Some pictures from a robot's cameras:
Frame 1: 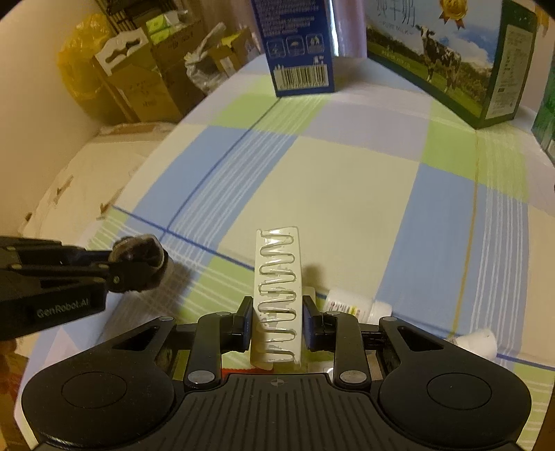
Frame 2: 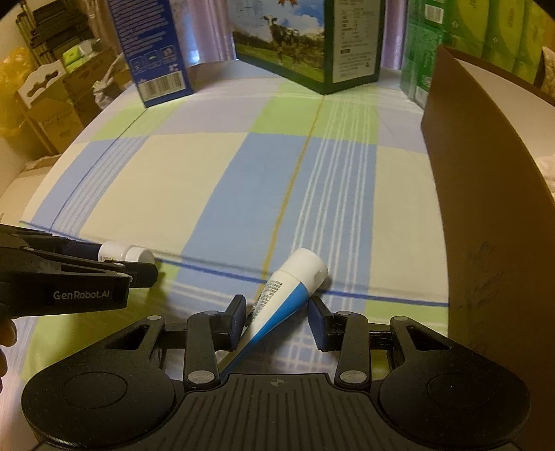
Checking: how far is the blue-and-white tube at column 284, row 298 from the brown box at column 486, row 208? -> ~13.5 centimeters
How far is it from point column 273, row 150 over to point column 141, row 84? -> ~27.8 centimeters
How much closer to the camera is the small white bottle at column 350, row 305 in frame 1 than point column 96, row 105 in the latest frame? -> 61.7 centimeters
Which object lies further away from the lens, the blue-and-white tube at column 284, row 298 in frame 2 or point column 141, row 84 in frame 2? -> point column 141, row 84 in frame 2
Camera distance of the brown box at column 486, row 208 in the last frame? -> ~12.2 centimeters
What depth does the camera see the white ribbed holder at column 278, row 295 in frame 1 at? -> ~13.1 centimeters
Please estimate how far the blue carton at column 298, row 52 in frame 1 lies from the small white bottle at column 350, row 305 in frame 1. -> ~32.5 centimeters
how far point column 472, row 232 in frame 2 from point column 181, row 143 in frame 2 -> ~31.4 centimeters
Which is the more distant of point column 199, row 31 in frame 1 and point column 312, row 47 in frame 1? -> point column 199, row 31 in frame 1
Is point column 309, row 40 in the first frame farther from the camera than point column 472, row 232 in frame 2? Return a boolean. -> true
